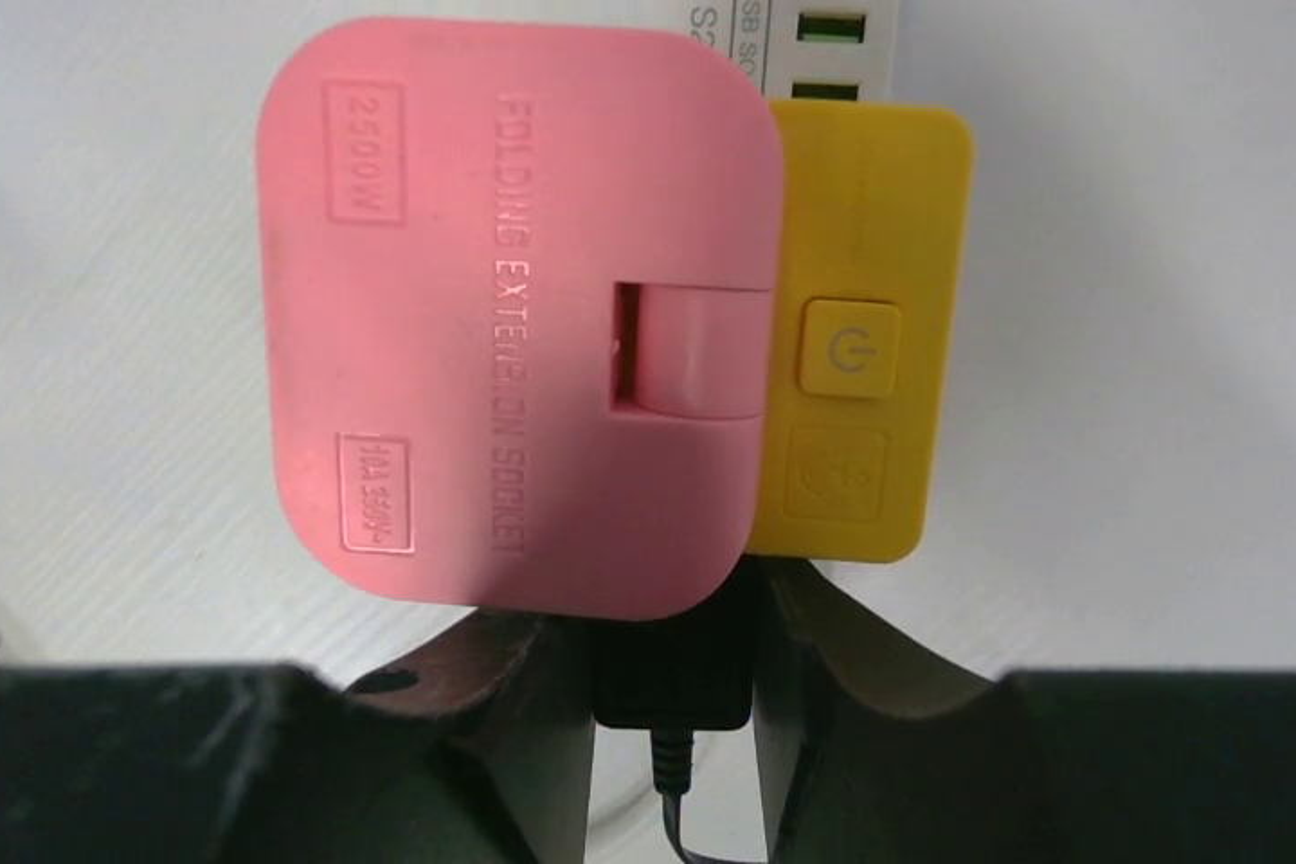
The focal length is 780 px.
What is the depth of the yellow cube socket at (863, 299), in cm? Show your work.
Physical span ≈ 5.7 cm
Edge pixels: (849, 558), (875, 104)
Apparent span = √((875 - 849)² + (558 - 104)²) = 455 px
Depth = focal length · physical span / apparent span = 780 · 5.7 / 455 = 9.8 cm
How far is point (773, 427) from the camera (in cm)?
10.0
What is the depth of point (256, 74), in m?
0.184
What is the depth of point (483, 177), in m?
0.081
